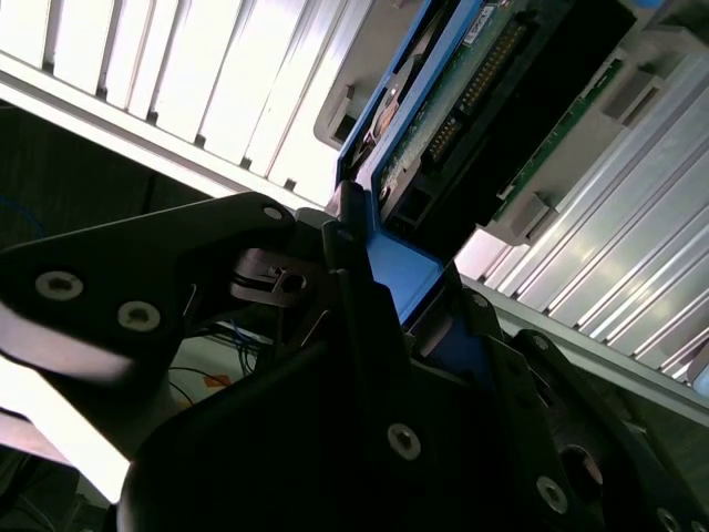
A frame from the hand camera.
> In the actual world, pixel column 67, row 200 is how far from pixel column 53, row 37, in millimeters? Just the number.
1173
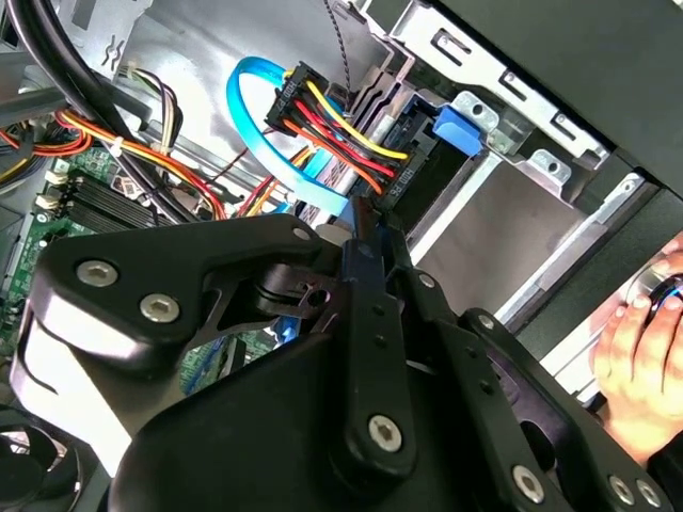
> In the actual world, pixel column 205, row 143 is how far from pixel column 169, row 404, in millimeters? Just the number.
262
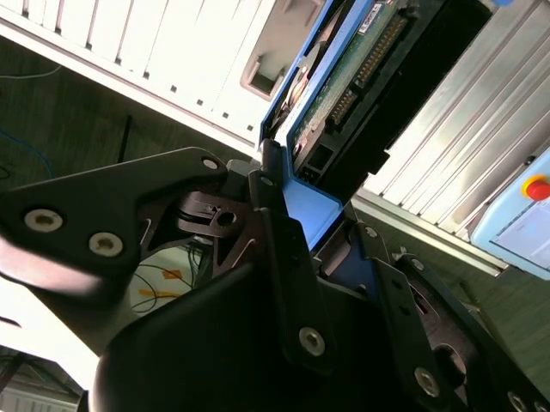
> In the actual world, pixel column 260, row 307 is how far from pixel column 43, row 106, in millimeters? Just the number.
1589
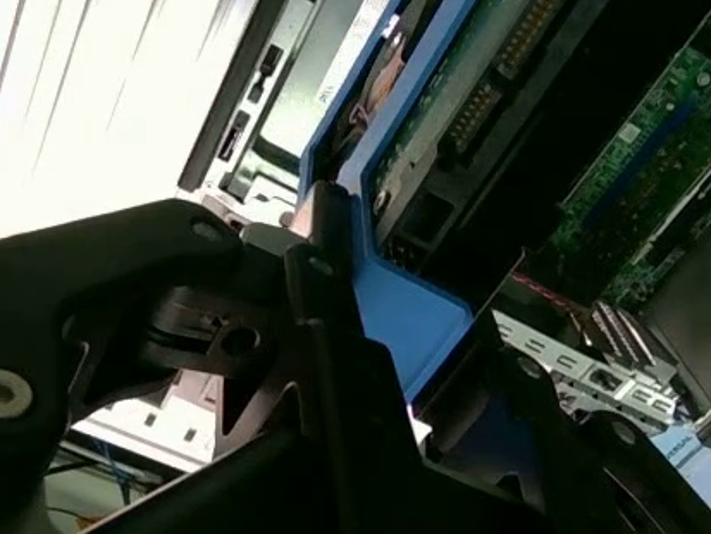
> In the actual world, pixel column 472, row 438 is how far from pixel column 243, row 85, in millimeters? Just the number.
234
